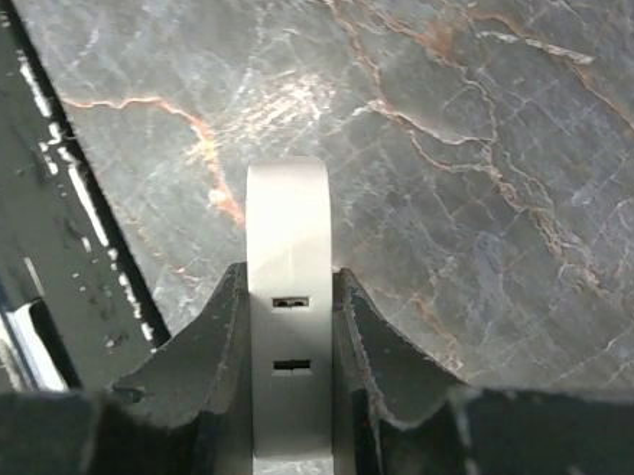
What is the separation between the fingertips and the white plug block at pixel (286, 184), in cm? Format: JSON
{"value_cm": 3.3}
